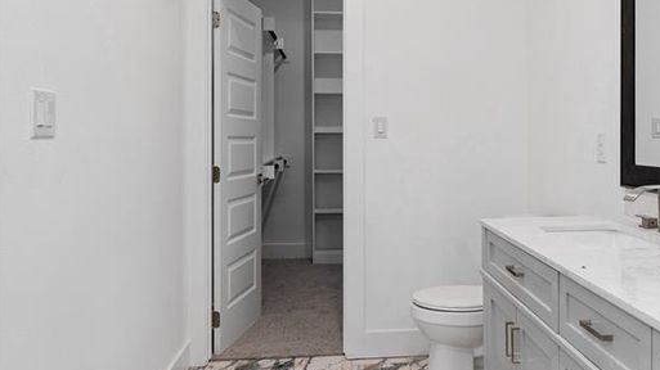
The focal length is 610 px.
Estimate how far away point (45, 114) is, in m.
1.58
